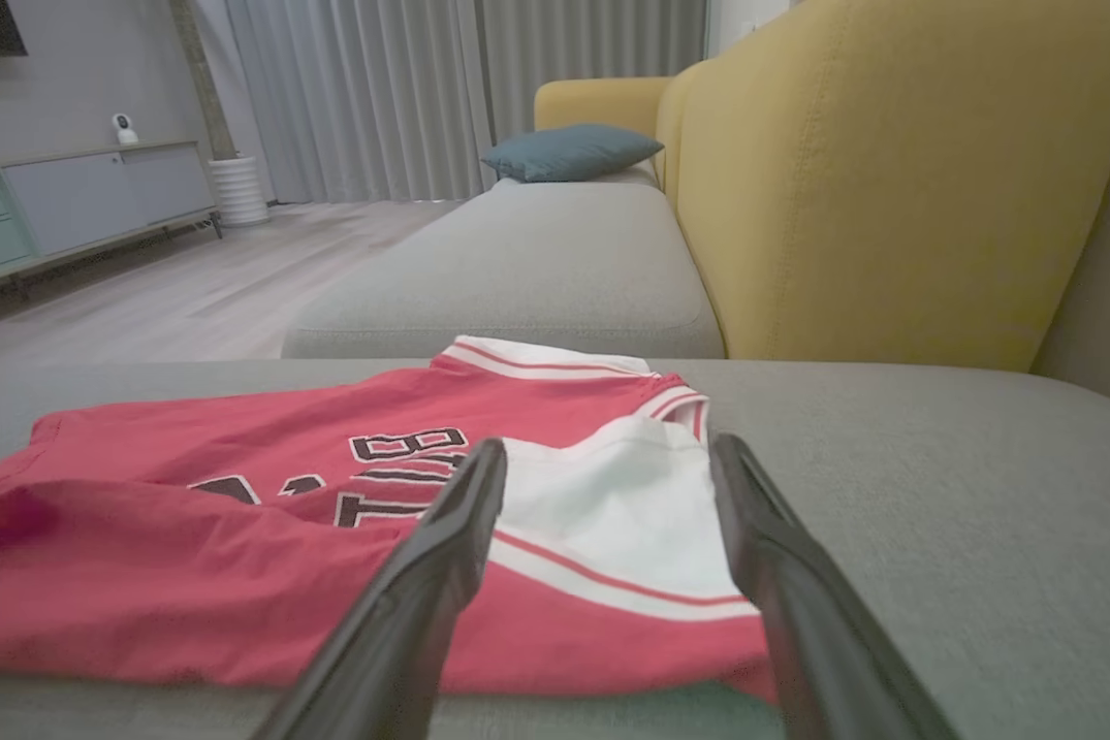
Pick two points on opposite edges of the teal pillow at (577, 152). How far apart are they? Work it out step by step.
True size ~ 55.3 cm
Edge pixels: (492, 167), (652, 140)
Size in the image = sqrt((652 - 492)**2 + (167 - 140)**2) = 162 px
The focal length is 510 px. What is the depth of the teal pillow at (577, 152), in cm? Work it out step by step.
Distance from the camera = focal length * true size / size in the image = 510 * 55.3 / 162 = 174.1 cm
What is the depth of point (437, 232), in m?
0.923
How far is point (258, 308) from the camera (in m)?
1.717
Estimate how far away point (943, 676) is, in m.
0.181
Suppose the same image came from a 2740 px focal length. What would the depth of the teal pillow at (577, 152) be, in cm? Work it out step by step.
Distance from the camera = focal length * true size / size in the image = 2740 * 55.3 / 162 = 935.3 cm
